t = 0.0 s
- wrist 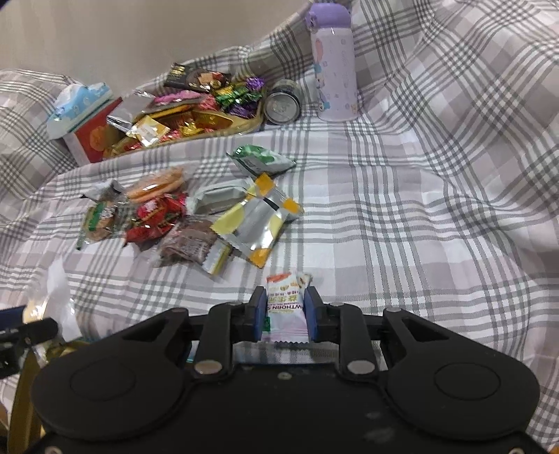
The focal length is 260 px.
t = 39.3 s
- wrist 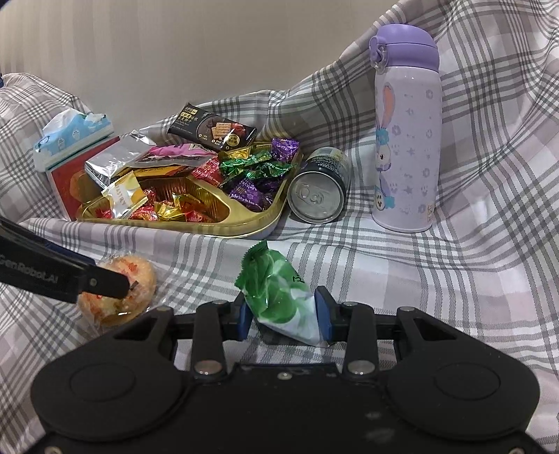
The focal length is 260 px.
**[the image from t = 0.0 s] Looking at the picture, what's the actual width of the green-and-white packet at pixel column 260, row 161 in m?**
About 0.034 metres.

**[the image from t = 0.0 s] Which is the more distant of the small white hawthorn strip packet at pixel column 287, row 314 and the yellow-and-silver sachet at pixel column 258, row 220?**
The yellow-and-silver sachet.

